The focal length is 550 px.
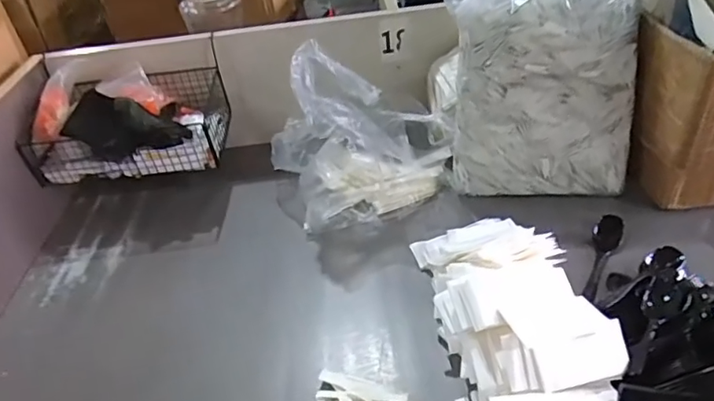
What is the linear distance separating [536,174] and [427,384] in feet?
1.110

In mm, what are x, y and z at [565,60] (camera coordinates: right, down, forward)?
(260, -174, 687)

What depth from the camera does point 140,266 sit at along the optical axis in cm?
74.3

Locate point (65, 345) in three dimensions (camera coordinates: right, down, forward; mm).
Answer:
(-344, 171, 651)

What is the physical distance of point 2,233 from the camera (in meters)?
0.710

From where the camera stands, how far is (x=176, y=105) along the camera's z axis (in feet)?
2.754

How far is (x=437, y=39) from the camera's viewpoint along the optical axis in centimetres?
85.3

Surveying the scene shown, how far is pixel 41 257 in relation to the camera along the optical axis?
0.771 m

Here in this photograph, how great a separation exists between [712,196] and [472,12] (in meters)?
0.386

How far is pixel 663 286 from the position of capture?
587 mm

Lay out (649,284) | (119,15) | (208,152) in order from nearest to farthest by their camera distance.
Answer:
1. (649,284)
2. (208,152)
3. (119,15)

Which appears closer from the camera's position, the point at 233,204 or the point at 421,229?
the point at 421,229

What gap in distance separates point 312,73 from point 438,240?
26.3cm

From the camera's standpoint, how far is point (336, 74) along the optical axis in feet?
2.312

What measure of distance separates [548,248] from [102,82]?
659 millimetres

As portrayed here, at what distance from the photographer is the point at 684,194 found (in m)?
0.701

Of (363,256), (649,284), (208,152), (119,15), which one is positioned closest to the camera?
(649,284)

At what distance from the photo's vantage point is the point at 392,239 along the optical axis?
28.75 inches

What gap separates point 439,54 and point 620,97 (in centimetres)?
28.1

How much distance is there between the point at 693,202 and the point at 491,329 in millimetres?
401

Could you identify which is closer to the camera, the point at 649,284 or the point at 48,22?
the point at 649,284

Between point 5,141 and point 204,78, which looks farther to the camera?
point 204,78

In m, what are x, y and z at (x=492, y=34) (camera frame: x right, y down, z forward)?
(0.171, -0.209, 0.697)
